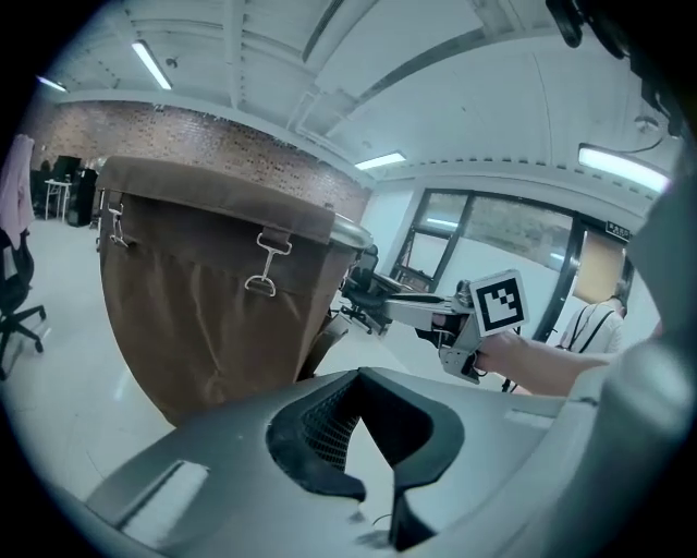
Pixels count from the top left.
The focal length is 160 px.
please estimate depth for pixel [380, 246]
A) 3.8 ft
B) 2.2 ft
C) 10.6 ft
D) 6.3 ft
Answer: C
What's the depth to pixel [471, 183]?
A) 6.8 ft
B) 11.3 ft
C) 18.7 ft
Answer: A
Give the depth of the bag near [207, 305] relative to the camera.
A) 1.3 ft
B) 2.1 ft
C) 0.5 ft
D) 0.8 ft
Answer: C
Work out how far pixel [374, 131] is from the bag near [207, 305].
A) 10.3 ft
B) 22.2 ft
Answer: A
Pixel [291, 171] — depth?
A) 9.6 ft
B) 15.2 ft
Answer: A
